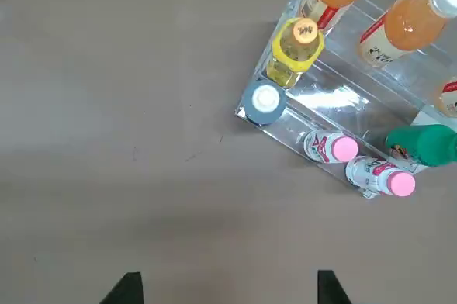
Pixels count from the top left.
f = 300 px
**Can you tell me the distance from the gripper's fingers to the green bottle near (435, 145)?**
About 40.1 centimeters.

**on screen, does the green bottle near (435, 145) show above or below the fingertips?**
Above.

